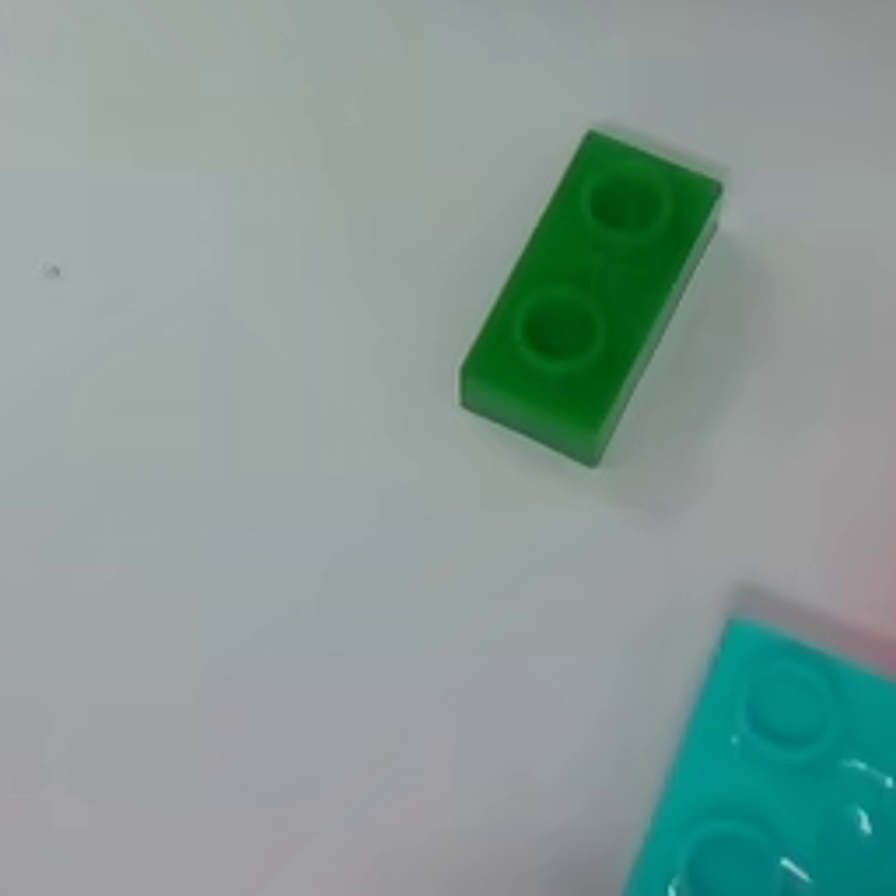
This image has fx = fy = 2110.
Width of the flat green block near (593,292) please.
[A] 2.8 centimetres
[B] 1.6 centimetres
B
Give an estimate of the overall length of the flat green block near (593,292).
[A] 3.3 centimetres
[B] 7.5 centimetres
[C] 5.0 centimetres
A
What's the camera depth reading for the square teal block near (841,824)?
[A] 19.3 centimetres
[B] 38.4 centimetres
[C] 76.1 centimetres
A
